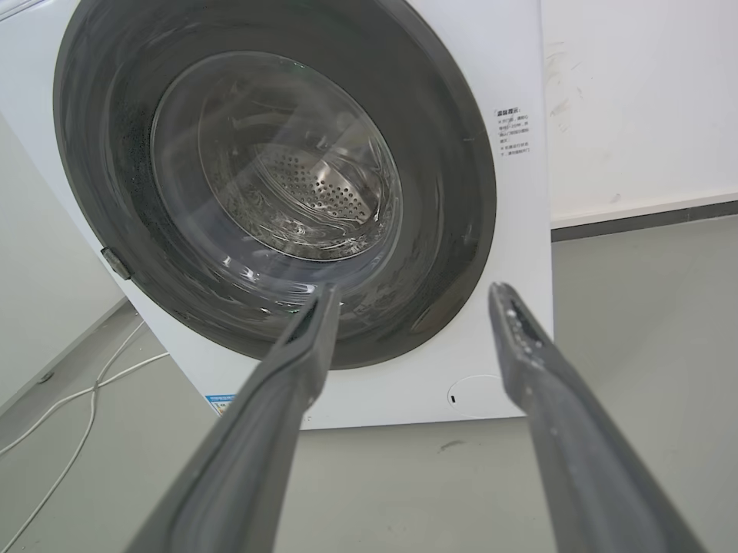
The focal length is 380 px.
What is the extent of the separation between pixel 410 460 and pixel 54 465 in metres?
0.866

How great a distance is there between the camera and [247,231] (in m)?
0.559

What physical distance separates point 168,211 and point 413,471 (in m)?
0.551

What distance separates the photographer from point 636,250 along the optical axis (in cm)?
94.1

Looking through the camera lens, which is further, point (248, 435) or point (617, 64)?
point (617, 64)

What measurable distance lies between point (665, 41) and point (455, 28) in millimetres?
762

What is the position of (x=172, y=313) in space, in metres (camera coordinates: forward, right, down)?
(0.574, -0.284, 0.054)

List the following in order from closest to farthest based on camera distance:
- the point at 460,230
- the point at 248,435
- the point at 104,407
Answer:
1. the point at 248,435
2. the point at 460,230
3. the point at 104,407

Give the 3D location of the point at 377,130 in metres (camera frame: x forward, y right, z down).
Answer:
(0.377, 0.008, -0.147)

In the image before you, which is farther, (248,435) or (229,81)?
(229,81)

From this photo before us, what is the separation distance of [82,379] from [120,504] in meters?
0.608

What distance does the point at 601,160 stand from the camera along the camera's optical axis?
35.99 inches

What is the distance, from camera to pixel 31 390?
1246mm

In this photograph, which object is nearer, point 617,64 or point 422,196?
point 422,196

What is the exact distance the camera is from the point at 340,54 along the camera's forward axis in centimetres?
33.3

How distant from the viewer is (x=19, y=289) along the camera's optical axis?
1126 mm

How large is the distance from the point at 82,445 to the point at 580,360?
117.1 cm

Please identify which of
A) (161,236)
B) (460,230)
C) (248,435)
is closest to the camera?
(248,435)

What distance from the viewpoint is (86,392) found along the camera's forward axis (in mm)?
1161

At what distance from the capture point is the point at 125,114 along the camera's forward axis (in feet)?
1.388

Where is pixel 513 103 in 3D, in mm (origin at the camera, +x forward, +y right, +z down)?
(354, 141, -171)

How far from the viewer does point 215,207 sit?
54.0 centimetres

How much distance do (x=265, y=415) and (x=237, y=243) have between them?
1.696ft
